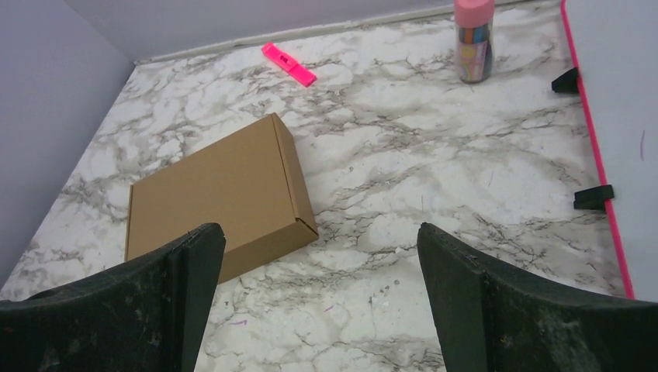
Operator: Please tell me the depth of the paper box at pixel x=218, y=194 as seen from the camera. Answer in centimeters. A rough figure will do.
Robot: About 45 centimeters from the camera.
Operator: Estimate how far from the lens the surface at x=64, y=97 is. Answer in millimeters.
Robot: It's 752 millimeters away.
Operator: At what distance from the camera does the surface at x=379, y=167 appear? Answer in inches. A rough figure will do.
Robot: Depth: 18 inches.
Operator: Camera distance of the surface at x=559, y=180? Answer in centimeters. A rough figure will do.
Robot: 36 centimeters or so.
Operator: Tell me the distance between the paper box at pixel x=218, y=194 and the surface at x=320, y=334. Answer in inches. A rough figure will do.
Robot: I'd say 9 inches.
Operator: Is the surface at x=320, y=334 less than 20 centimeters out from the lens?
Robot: No
